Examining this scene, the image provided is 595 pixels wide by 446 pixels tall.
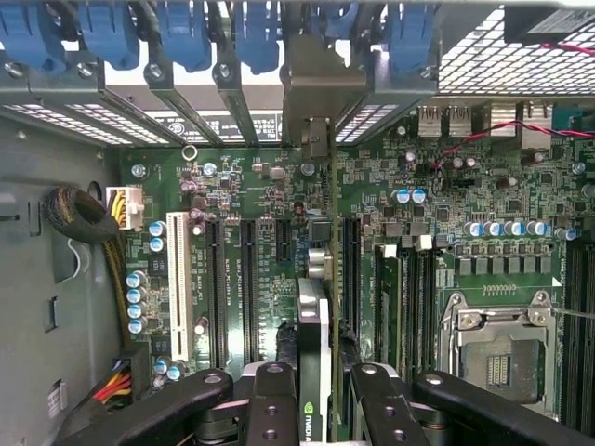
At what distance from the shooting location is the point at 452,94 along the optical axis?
18.6 cm

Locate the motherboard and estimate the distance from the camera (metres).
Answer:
(437,195), 0.224 metres

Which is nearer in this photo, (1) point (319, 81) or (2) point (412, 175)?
(1) point (319, 81)

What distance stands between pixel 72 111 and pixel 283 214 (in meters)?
0.12

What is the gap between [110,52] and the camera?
0.10 metres

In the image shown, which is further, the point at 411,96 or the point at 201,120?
the point at 201,120

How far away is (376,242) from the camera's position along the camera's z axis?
224 mm

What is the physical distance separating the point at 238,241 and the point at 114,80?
12.5cm

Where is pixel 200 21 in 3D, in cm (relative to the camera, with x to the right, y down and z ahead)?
(-2.5, -5.3, 9.4)

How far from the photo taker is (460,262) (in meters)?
0.23

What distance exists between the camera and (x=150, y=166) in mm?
215

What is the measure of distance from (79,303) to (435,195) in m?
0.21

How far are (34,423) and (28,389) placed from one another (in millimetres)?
16

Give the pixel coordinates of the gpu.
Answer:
(316, 325)

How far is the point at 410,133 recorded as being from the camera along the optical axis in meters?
0.22

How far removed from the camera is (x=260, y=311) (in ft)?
0.73

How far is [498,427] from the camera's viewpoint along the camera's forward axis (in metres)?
0.08

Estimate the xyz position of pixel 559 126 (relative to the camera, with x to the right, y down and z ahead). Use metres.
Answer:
(0.159, -0.061, 0.220)

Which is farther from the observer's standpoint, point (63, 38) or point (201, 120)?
point (201, 120)
